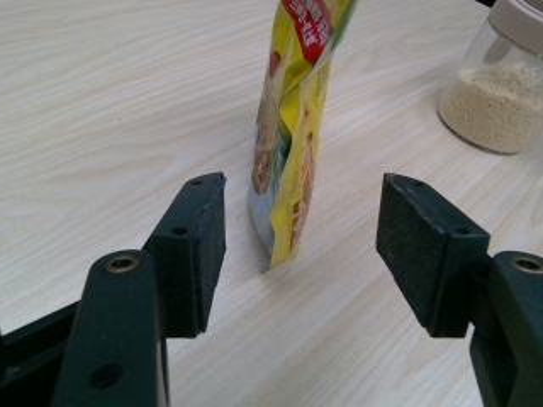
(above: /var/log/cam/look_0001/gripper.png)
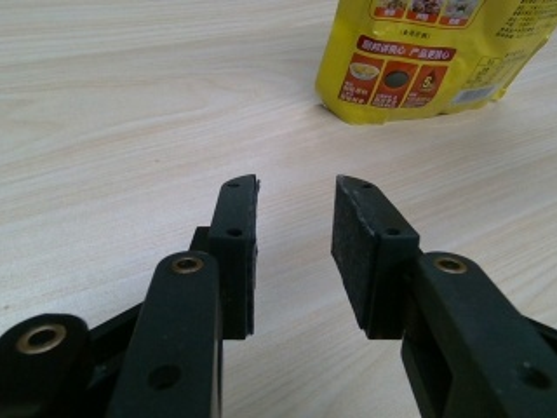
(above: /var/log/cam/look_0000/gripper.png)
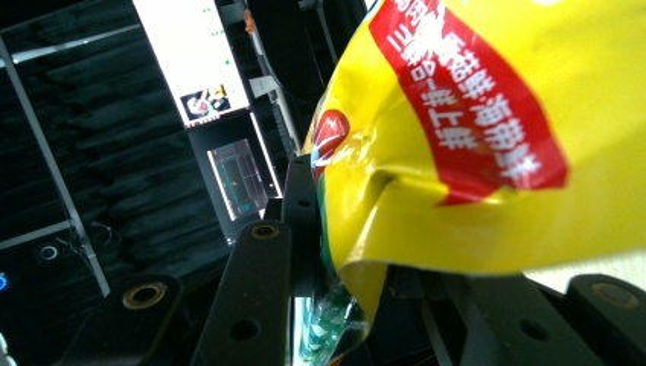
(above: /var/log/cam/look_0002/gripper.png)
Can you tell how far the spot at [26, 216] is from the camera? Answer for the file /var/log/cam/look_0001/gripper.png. 18.5 cm.
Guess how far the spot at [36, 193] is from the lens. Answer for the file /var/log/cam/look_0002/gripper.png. 211.6 cm.
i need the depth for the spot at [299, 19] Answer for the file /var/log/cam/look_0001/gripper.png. 10.9 cm.
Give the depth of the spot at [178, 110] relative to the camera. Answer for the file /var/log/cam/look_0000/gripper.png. 20.1 cm.
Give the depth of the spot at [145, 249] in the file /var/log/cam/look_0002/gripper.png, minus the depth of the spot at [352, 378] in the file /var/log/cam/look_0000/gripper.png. 204.5 cm.
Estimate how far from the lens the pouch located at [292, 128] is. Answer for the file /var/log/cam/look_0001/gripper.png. 11.2 cm.
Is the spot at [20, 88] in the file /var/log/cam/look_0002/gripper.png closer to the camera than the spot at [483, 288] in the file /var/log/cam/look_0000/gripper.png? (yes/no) No.
